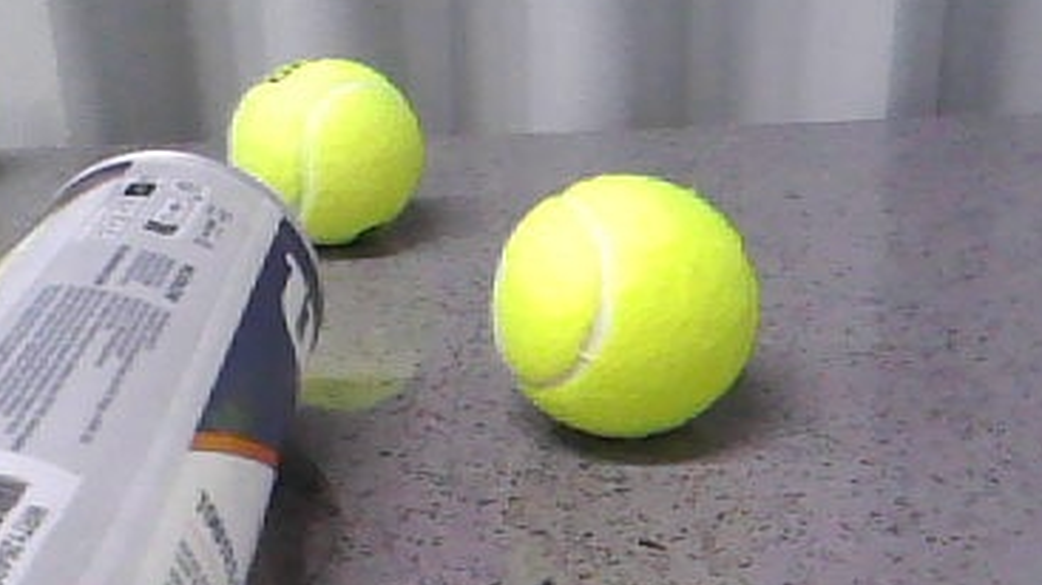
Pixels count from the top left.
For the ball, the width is 6.6 centimeters.
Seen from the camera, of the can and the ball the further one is the ball.
